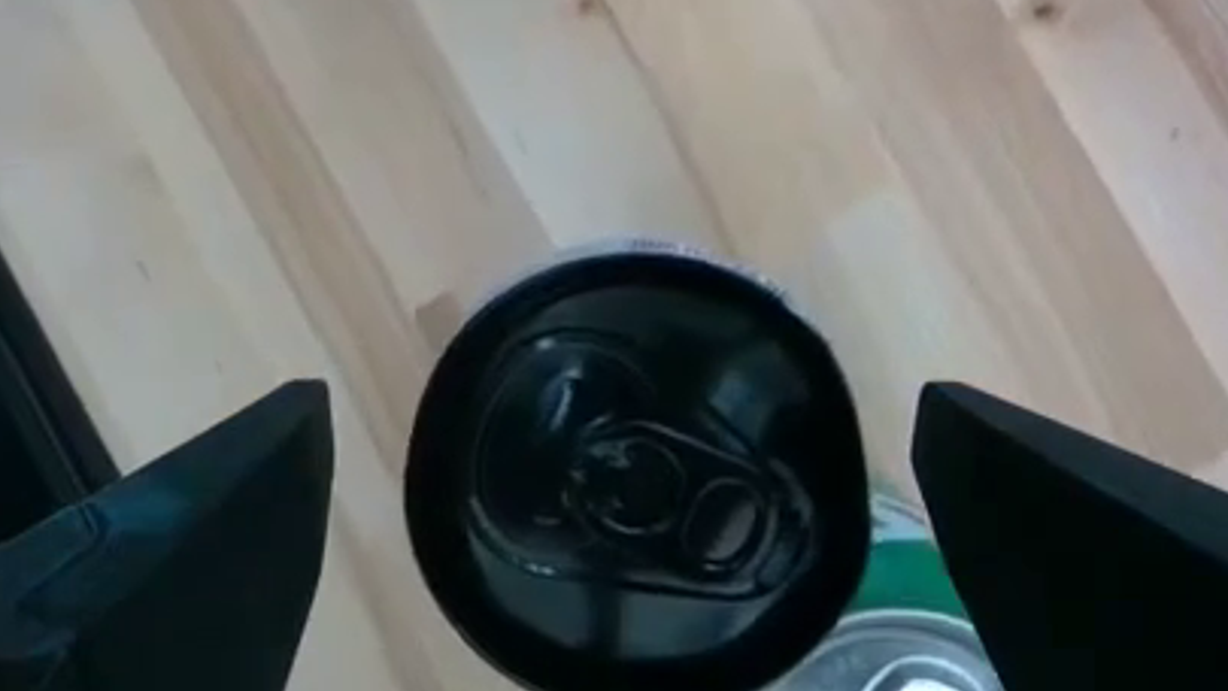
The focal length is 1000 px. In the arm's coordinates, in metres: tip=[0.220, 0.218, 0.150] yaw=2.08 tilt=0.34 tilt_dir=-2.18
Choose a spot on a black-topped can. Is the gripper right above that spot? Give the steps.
Black-topped can: pixel (638, 480)
Going straight down, the gripper lands at: (657, 420)
Error right in the image ≈ -0.002 m
Error up in the image ≈ -0.008 m
Image right, in the arm's axes = (cos(yaw), sin(yaw)) = (cos(2.08), sin(2.08)) = (-0.487, 0.873)
Image up, in the arm's axes = (-sin(yaw), cos(yaw)) = (-0.873, -0.487)
Move = error right × image right + error up × image up = -0.002 × (-0.487, 0.873) + (-0.008) × (-0.873, -0.487) = (0.008, 0.002) m
Goal = tip + move = (0.220, 0.218) + (0.008, 0.002) = (0.228, 0.220) m
Length of the move = √(0.008² + 0.002²) = 0.008 m
Lined up (within 0.02 m)? 0.008 < 0.02, so yes
